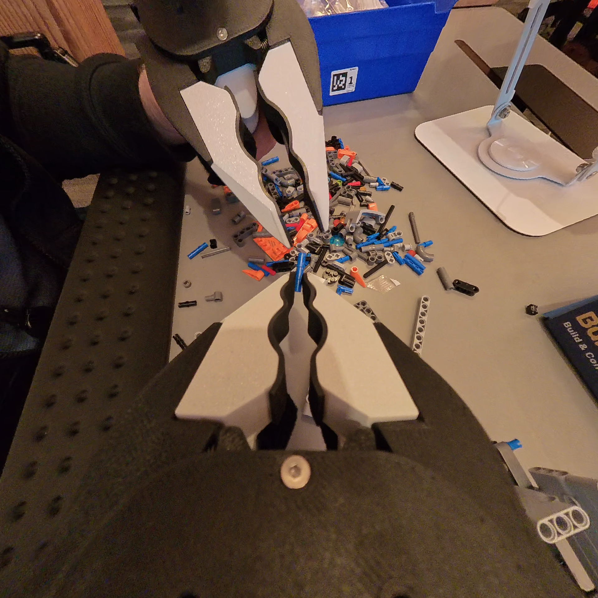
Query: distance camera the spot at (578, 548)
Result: 13.4 centimeters
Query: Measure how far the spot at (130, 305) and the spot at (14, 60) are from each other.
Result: 25.9 centimeters
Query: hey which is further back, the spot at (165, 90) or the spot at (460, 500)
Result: the spot at (165, 90)
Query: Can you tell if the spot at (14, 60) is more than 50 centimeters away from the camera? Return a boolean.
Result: false
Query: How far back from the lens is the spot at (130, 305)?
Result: 21.9 centimeters
